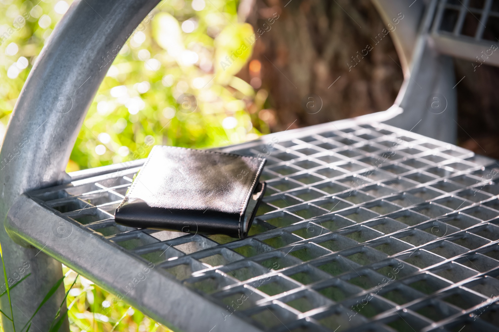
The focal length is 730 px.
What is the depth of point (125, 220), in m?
0.56
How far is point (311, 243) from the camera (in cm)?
55.7
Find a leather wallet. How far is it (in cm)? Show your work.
Location: (193, 192)
Endpoints: (124, 196), (264, 187)
Size in pixels = √((264 − 124)² + (196 − 187)²) = 140 px
Real size ≈ 11.0 cm
Depth = focal length × real size / size in pixels = 730 × 11.0 / 140 = 57.4 cm
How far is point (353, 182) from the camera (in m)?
0.69
